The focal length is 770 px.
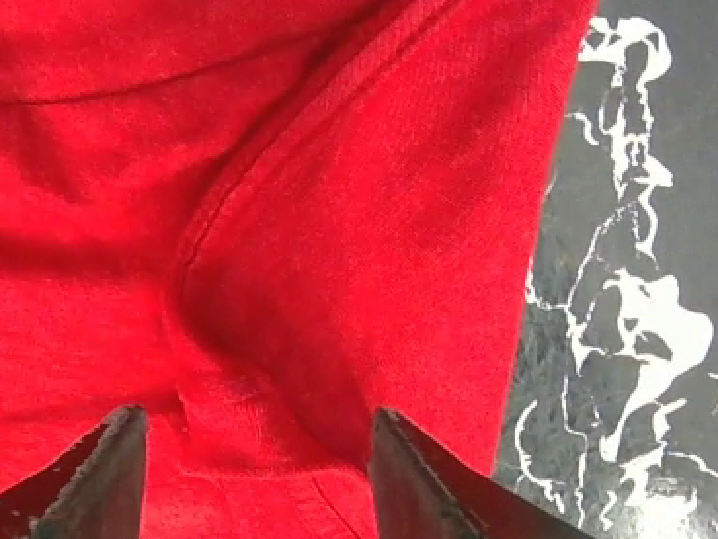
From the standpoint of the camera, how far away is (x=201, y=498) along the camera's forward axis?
204 millimetres

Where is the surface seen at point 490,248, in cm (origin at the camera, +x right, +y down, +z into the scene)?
(3.2, -0.5, 19.7)

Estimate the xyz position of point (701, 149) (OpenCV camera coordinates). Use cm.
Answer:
(8.7, -3.0, 21.0)

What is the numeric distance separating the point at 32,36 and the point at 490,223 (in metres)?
0.115

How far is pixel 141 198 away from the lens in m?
0.178

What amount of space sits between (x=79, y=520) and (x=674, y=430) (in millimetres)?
193

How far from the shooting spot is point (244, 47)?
0.576 ft

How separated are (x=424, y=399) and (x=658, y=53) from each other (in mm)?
103

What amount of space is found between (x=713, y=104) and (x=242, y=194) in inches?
4.77

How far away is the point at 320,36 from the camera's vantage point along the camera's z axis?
179 millimetres

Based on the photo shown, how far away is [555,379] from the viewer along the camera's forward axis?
0.726 feet

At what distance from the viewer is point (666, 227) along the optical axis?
0.704 ft

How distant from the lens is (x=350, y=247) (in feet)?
0.626

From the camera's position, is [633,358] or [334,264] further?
[633,358]

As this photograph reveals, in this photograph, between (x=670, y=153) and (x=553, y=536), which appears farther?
(x=670, y=153)

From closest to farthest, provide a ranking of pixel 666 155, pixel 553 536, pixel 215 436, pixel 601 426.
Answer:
pixel 553 536, pixel 215 436, pixel 666 155, pixel 601 426

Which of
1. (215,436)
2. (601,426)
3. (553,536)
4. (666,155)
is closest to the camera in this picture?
(553,536)

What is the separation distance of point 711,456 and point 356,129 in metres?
0.150

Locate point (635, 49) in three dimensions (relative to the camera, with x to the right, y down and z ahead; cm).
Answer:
(6.6, -5.3, 19.9)

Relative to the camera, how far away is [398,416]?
137mm

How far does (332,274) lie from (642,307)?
89 millimetres

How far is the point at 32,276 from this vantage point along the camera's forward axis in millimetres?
176

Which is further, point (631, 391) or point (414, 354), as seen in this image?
point (631, 391)
